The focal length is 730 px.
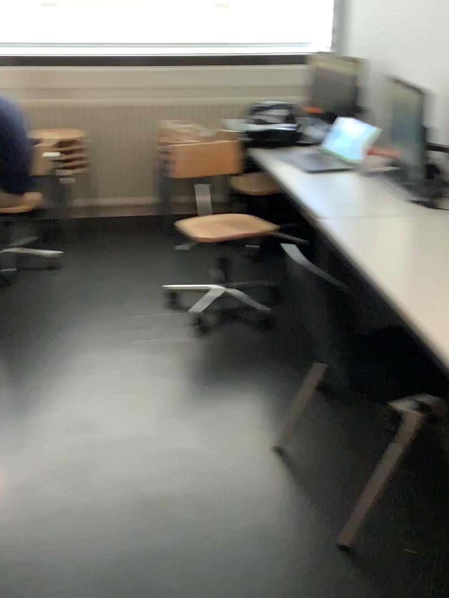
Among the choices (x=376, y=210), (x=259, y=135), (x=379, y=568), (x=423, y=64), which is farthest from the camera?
(x=259, y=135)

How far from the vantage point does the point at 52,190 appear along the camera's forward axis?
443 cm

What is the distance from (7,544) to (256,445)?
0.91m

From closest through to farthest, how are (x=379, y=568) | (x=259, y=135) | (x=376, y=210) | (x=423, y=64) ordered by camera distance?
(x=379, y=568) → (x=376, y=210) → (x=423, y=64) → (x=259, y=135)

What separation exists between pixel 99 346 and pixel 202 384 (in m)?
0.56

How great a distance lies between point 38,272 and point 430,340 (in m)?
2.64

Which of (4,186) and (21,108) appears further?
(21,108)

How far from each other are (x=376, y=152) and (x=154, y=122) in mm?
1801

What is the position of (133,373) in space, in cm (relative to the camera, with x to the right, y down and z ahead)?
(-39, 32, 313)

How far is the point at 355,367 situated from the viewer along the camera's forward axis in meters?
2.99

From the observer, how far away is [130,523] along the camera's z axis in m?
2.29

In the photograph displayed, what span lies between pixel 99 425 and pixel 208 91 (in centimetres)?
287

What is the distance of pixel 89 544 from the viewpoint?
2.21 metres

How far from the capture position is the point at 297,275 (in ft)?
13.4

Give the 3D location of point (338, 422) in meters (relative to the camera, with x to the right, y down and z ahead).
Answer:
(0.43, 0.47, 2.81)

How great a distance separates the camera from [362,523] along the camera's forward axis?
7.51 ft

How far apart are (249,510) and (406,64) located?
2.78 metres

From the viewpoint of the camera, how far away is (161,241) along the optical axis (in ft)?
15.4

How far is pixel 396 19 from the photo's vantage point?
4.17m

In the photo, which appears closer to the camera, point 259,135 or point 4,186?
point 4,186

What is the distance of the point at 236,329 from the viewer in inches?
139

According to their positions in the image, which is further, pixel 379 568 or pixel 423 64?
pixel 423 64

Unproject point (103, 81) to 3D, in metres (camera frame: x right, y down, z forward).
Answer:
(-0.81, -1.44, 4.72)
